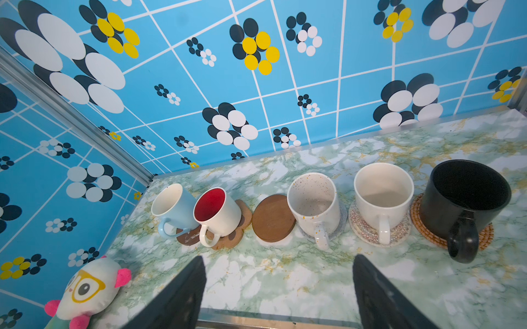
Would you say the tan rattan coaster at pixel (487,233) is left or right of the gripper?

right

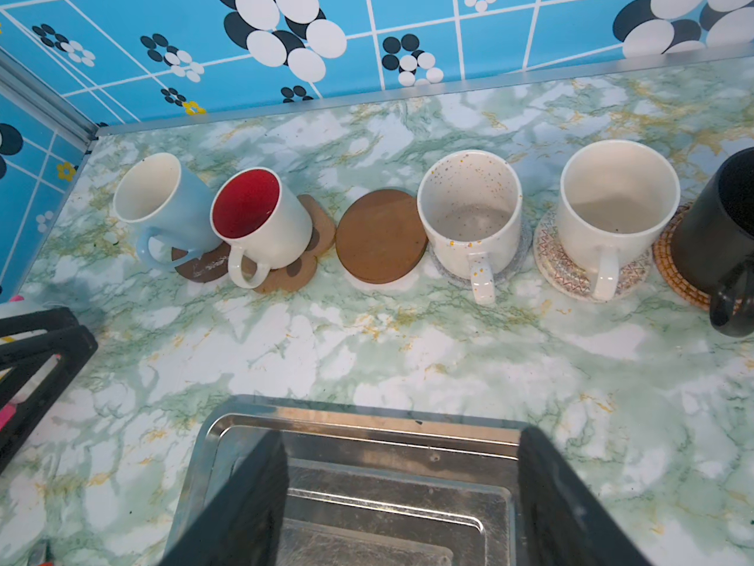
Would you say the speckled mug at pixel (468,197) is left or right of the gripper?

right

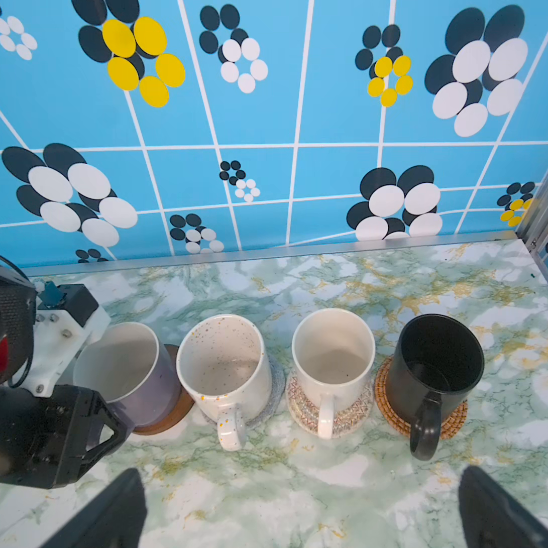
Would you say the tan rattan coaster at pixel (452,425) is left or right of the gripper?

right

